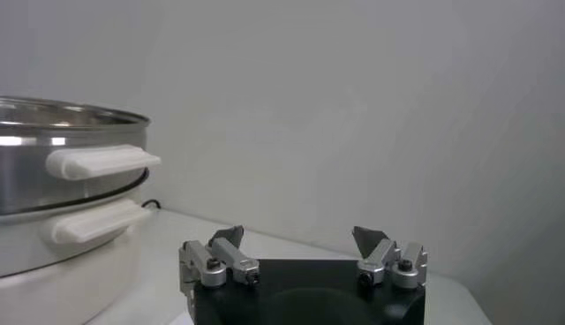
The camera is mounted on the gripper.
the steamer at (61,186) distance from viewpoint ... 25 centimeters
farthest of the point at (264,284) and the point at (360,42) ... The point at (360,42)
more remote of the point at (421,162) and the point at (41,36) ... The point at (41,36)
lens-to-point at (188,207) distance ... 63 centimeters
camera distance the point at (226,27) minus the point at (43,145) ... 32 centimeters
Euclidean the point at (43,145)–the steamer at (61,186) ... 4 centimeters
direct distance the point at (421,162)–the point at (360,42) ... 23 centimeters
